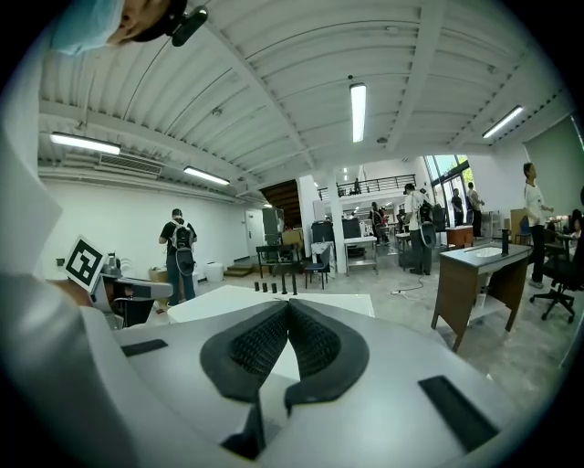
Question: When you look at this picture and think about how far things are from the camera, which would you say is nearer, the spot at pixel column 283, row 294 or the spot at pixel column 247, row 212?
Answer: the spot at pixel column 283, row 294

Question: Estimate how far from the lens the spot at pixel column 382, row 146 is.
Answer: about 2.6 meters

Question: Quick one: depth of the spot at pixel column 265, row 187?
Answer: about 4.4 meters

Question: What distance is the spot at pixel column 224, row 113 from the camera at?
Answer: about 1.5 meters

